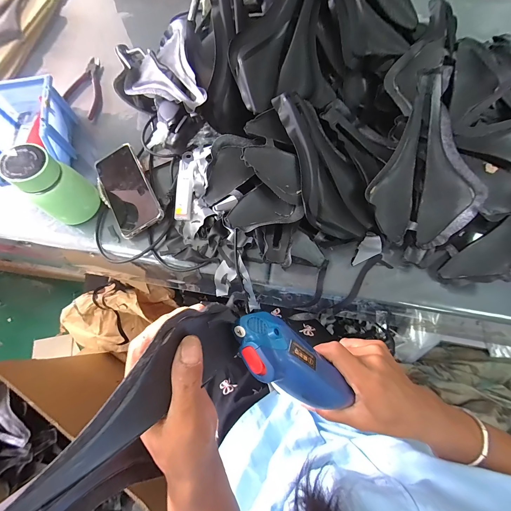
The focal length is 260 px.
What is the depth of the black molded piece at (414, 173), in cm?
37.7
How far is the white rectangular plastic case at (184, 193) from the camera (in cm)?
43.8
